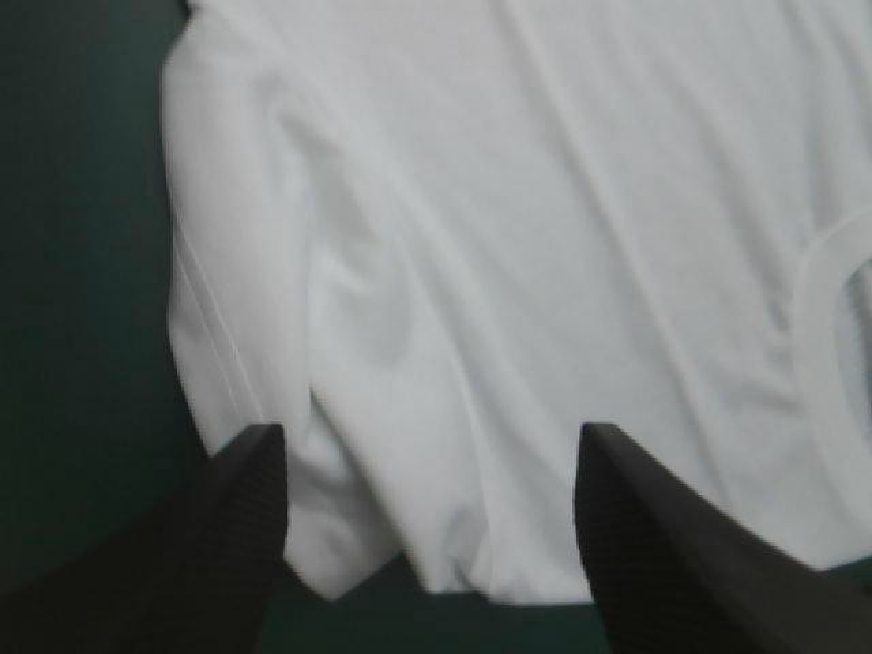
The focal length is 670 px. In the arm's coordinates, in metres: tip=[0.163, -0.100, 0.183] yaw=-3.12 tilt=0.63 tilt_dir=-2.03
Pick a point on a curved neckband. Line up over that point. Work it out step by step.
Curved neckband: at (804, 342)
Going straight down, the gripper lands at: (331, 450)
Gap right in the image: about 0.208 m
Gap up in the image: about 0.038 m
Image right, in the arm's axes = (cos(yaw), sin(yaw)) = (cos(-3.12), sin(-3.12)) = (-1.000, -0.022)
Image up, in the arm's axes = (-sin(yaw), cos(yaw)) = (0.022, -1.000)
Move = gap right * image right + gap up * image up = 0.208 * (-1.000, -0.022) + 0.038 * (0.022, -1.000) = (-0.207, -0.043) m
Target = tip + move = (0.163, -0.100) + (-0.207, -0.043) = (-0.044, -0.143) m
Distance to move = sqrt((-0.207)^2 + (-0.043)^2) = 0.211 m
Already lined up (within 0.02 m)? 0.211 >= 0.02, so no
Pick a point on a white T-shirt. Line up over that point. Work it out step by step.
White T-shirt: at (545, 232)
Going straight down, the gripper lands at: (331, 450)
Gap right in the image: about 0.086 m
Gap up in the image: about 0.080 m
Image right, in the arm's axes = (cos(yaw), sin(yaw)) = (cos(-3.12), sin(-3.12)) = (-1.000, -0.022)
Image up, in the arm's axes = (-sin(yaw), cos(yaw)) = (0.022, -1.000)
Move = gap right * image right + gap up * image up = 0.086 * (-1.000, -0.022) + 0.080 * (0.022, -1.000) = (-0.084, -0.082) m
Target = tip + move = (0.163, -0.100) + (-0.084, -0.082) = (0.079, -0.182) m
Distance to move = sqrt((-0.084)^2 + (-0.082)^2) = 0.117 m
Already lined up (within 0.02 m)? 0.117 >= 0.02, so no
